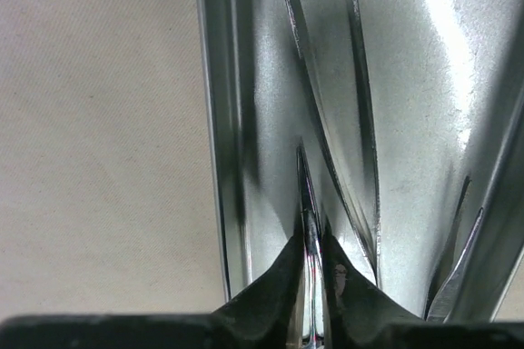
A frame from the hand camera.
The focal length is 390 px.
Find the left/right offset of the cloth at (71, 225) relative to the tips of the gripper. 4 in left, roughly.
